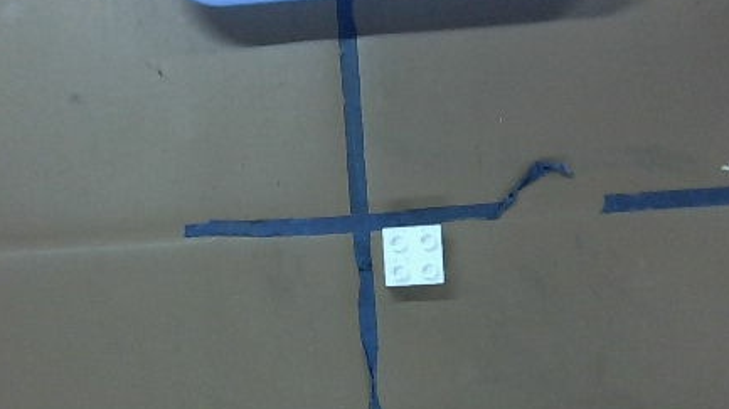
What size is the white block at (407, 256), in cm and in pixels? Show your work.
True size ≈ 3.2 cm
Endpoints: (383, 258), (442, 254)
Apparent size = sqrt((442 - 383)^2 + (258 - 254)^2) = 59 px
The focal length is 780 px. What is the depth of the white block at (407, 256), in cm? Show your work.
Distance = focal length * true size / apparent size = 780 * 3.2 / 59 = 42.3 cm
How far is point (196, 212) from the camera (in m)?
0.455
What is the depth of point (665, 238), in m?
0.434
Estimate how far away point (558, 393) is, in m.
0.440
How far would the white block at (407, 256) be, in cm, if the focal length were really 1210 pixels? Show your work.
Distance = focal length * true size / apparent size = 1210 * 3.2 / 59 = 65.6 cm
